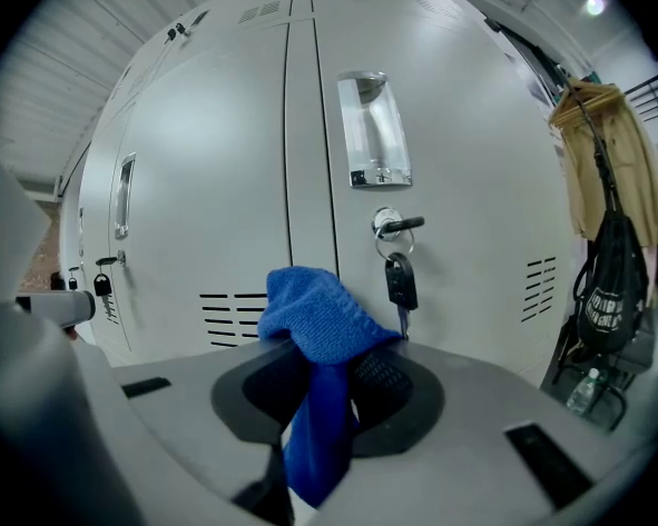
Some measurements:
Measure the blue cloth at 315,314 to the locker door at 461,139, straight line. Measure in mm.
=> Around 168 mm.
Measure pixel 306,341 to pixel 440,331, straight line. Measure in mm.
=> Around 105 mm.
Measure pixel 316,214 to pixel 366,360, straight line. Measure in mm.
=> Around 92 mm.
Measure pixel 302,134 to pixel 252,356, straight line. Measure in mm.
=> Around 142 mm.
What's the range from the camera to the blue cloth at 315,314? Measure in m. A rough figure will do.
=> About 0.08 m.
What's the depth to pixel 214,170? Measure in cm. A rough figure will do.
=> 11 cm from the camera.
